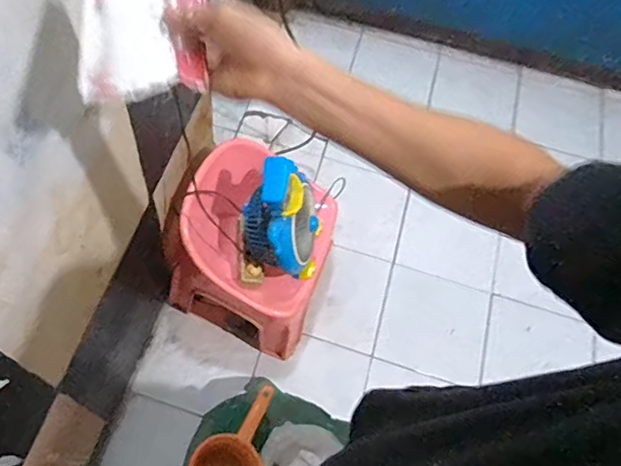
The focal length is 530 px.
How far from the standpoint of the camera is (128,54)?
44.0 cm

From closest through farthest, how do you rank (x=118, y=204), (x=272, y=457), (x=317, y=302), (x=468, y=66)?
(x=118, y=204)
(x=272, y=457)
(x=317, y=302)
(x=468, y=66)

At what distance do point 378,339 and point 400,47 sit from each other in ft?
3.636

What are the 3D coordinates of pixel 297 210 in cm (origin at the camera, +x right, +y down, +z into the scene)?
(-3.0, -4.6, 107.9)

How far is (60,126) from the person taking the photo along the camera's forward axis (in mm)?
592

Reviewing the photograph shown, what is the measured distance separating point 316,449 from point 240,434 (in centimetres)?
16.3

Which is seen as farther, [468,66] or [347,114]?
[468,66]

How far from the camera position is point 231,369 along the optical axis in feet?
4.531

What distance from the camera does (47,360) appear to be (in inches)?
30.62

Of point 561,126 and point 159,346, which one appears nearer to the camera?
point 159,346

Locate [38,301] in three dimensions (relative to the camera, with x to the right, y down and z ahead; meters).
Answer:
(-0.365, 0.091, 0.668)

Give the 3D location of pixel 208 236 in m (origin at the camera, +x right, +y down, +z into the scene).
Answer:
(-0.236, 0.009, 1.196)

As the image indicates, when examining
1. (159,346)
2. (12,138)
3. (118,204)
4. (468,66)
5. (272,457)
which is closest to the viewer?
(12,138)

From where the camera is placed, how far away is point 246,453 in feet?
3.320

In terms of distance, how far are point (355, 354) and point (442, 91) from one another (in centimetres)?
114.8

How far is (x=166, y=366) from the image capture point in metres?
1.348

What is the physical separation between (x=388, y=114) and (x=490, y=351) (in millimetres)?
1193

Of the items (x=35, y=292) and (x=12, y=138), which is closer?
(x=12, y=138)

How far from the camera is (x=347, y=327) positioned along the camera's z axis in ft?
5.003

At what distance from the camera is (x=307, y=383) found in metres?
1.421

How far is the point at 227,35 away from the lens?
1.419 feet

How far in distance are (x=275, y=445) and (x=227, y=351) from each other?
1.309ft

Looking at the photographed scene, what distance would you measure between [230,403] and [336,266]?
551 mm
